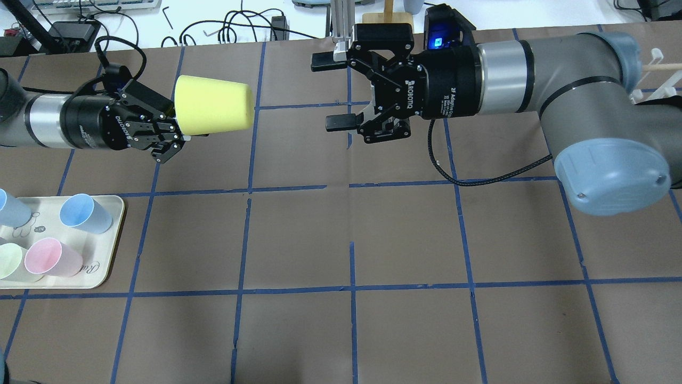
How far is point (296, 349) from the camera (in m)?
0.74
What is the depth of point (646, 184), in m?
0.30
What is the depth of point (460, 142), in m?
0.91
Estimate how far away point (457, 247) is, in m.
0.81
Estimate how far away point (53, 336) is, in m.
0.78
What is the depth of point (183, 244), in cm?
84.3
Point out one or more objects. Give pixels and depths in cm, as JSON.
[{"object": "beige plastic tray", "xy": [69, 241], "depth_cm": 86.5}, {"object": "cream white plastic cup", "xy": [13, 265], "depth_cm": 77.3}, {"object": "pink plastic cup", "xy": [44, 255], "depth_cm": 80.5}]
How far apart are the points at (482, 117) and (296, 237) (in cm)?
55.3
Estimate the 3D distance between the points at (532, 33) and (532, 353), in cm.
83.7
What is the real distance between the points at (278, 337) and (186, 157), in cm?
50.2
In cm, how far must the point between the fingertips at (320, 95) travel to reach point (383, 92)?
7.3
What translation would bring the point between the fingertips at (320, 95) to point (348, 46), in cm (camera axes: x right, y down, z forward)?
3.1, -3.3, -6.1
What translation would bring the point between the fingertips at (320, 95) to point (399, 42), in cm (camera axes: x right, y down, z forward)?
7.9, -3.2, -7.3
